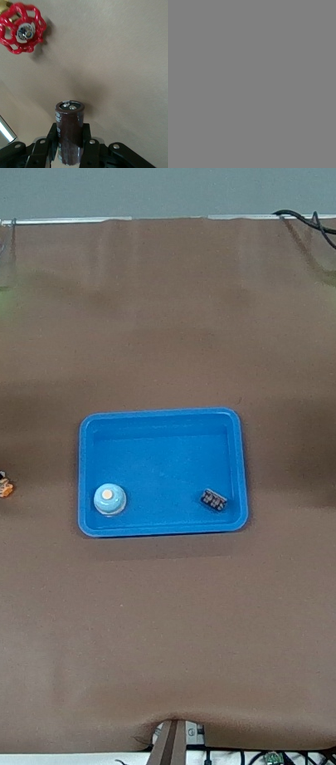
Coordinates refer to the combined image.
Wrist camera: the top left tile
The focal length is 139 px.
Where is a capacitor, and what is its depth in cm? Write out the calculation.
Position in the image: (69, 130)
Edges: (57, 133), (82, 133)
Apparent span = 82 - 57 = 25 px
Physical span ≈ 2.5 cm
Distance = focal length * physical span / apparent span = 139 * 2.5 / 25 = 13.9 cm
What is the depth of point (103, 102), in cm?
16.6
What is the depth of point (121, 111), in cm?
16.4
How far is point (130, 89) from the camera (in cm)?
15.5
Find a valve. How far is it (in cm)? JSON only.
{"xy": [22, 31], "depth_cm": 13.0}
